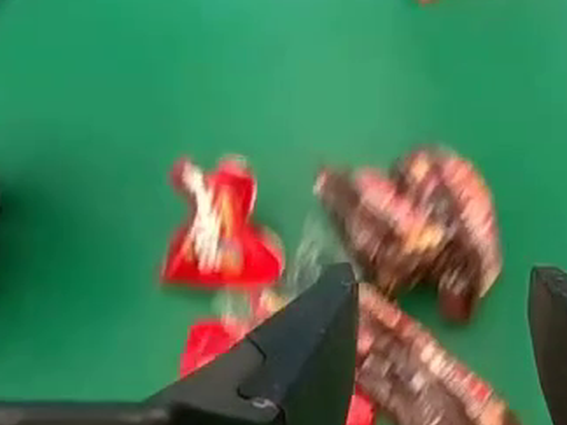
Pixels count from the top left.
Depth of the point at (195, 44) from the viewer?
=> About 39.8 centimetres.
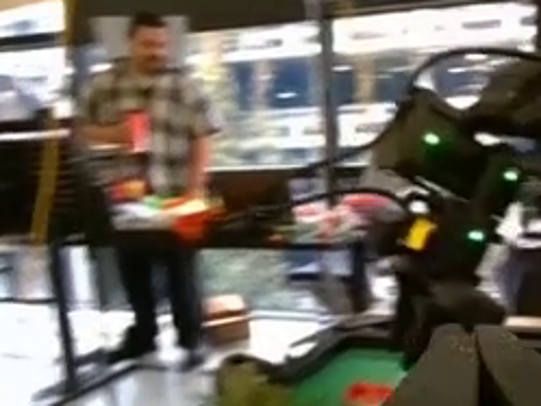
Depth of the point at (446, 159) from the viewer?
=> About 55.7 centimetres.
